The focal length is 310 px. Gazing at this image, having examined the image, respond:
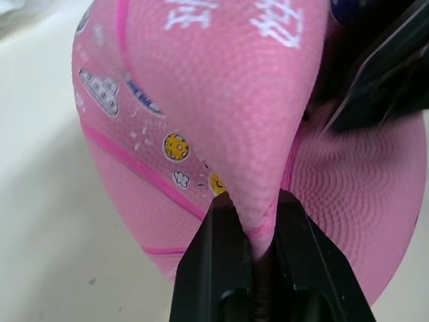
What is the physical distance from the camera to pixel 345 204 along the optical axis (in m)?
0.101

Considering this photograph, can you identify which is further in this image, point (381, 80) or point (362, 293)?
point (381, 80)

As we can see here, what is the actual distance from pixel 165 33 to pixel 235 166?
1.38 inches

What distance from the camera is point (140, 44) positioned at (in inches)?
2.99

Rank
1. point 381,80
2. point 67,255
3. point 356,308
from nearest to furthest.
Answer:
point 356,308
point 381,80
point 67,255

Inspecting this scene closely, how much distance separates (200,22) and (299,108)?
29mm

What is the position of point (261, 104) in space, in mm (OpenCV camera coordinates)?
(9, -11, 61)

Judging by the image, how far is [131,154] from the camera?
12.0cm

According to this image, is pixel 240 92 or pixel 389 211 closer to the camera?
pixel 240 92

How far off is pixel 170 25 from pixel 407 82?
0.260ft

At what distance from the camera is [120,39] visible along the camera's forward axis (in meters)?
0.084

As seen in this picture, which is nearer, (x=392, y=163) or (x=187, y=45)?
(x=187, y=45)

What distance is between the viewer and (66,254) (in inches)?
8.09

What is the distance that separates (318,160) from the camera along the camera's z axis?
110 mm

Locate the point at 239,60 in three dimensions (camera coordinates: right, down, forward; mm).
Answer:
(5, -21, 63)

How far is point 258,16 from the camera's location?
0.219 feet

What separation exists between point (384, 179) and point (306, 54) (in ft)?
0.216

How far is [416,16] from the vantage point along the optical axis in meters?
0.082

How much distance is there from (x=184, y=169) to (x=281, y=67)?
5.9 centimetres

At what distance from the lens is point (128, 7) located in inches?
3.10

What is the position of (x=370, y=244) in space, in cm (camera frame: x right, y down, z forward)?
(5.1, 2.7, 9.7)

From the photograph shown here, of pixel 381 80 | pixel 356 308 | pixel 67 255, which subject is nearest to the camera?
pixel 356 308
